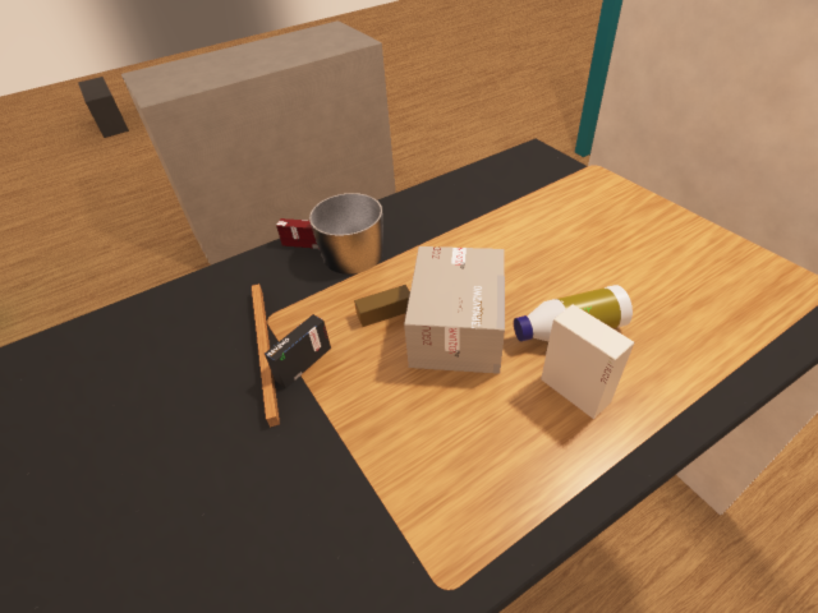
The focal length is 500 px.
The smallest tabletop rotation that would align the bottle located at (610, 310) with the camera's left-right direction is 14°.
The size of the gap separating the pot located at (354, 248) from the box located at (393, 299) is 77 mm.
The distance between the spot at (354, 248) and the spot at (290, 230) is 133 mm.
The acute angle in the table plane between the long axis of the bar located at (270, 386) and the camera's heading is 13°.
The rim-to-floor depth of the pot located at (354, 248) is 69 mm.
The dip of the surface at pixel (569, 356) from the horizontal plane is 90°.
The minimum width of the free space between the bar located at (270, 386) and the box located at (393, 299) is 121 mm.
